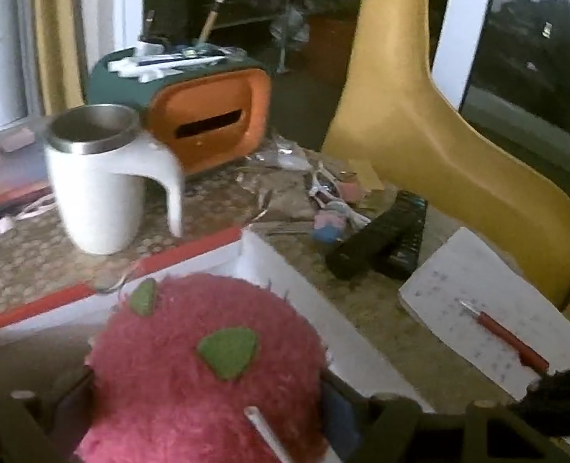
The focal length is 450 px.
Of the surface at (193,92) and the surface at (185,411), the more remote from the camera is the surface at (193,92).
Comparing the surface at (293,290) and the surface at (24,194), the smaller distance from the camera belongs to the surface at (293,290).
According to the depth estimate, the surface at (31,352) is 25.4 centimetres from the camera.
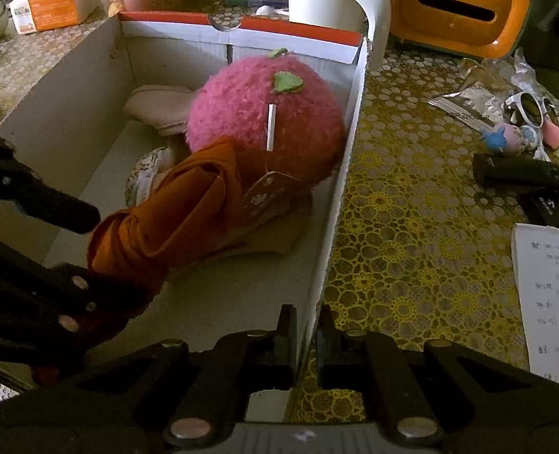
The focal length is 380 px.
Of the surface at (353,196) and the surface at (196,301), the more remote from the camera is the surface at (353,196).
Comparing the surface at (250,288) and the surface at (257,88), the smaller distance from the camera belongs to the surface at (257,88).
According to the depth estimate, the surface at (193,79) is 31.2 centimetres from the camera.
